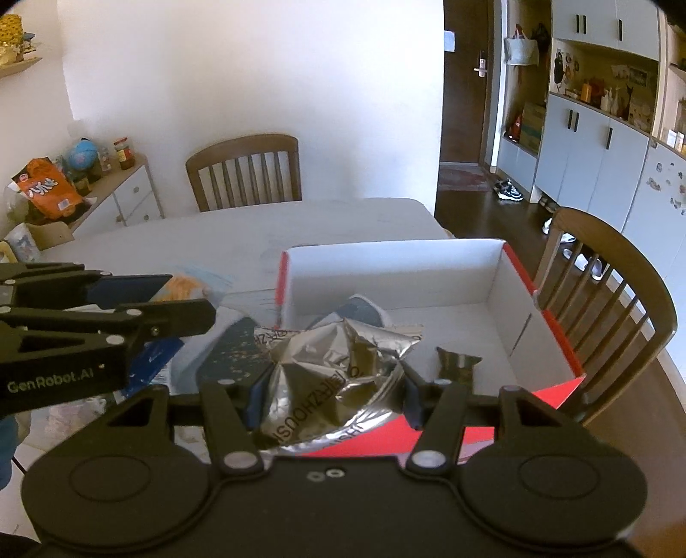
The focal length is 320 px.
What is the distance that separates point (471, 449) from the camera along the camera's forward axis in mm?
279

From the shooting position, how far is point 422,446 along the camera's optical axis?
0.06 metres

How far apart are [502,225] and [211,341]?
220.1 cm

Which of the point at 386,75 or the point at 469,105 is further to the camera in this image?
the point at 469,105

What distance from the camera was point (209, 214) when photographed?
0.69 m

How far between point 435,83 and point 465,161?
2.06 meters

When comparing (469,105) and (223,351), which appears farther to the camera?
(469,105)

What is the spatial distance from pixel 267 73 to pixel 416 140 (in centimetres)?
66.9

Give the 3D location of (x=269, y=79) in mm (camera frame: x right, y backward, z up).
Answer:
(-250, -1006, 818)

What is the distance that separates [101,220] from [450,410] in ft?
3.87

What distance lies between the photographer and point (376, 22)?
2.856 feet

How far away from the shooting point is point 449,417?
75 mm

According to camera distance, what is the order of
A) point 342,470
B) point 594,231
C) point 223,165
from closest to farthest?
point 342,470 < point 594,231 < point 223,165

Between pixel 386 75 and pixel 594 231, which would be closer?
pixel 594 231

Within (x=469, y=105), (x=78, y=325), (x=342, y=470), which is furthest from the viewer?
(x=469, y=105)

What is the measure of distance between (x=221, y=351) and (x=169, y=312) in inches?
11.34

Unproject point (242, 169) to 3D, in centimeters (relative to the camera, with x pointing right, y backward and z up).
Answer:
(-38.2, -120.1, 50.7)

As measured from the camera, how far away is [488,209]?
2.22 m

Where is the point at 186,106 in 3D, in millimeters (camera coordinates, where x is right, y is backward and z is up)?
(-601, -1029, 756)

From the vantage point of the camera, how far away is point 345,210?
65.7cm

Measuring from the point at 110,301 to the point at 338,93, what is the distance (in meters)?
1.22

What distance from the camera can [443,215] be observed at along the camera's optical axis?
7.092 ft

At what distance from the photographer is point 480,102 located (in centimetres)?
241.2
